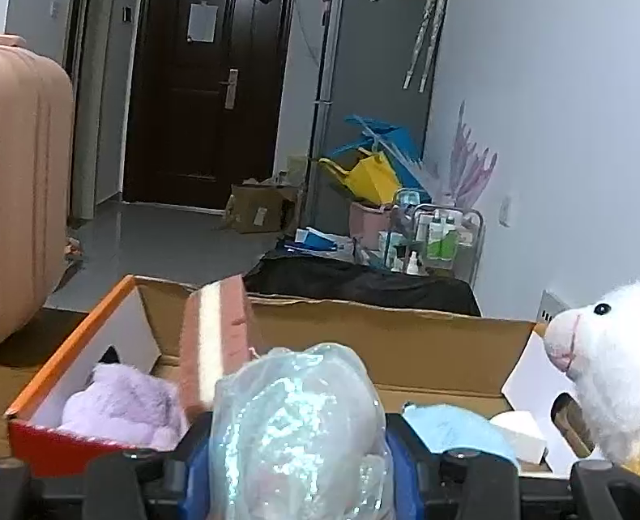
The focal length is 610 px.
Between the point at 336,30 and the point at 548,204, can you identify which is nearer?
the point at 548,204

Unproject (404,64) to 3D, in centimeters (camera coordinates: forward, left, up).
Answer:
(288.1, -42.1, 96.9)

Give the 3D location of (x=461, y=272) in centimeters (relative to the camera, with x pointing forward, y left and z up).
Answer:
(205.4, -48.7, -4.2)

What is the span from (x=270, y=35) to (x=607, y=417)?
4686 millimetres

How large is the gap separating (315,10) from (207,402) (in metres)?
4.633

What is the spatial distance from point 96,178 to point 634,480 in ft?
13.754

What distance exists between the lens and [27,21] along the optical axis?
250.0cm

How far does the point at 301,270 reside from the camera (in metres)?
1.254

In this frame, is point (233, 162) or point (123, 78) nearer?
point (123, 78)

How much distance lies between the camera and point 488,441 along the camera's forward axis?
341 mm

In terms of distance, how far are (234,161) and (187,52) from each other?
952 mm

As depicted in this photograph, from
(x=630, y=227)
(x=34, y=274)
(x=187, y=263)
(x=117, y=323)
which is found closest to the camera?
(x=117, y=323)

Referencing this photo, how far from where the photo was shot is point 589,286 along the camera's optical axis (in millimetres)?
1286

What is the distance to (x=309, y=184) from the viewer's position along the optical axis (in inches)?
121.78

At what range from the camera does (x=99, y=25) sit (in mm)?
3600

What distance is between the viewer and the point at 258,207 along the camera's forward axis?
165.71 inches

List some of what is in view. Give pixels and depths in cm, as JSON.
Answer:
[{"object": "orange cardboard box", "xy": [40, 385], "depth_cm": 26.5}, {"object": "pink-and-cream sponge block", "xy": [215, 344], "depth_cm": 27.1}, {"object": "purple plush", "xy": [125, 405], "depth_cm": 26.0}]

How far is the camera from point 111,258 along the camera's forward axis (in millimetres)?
3203
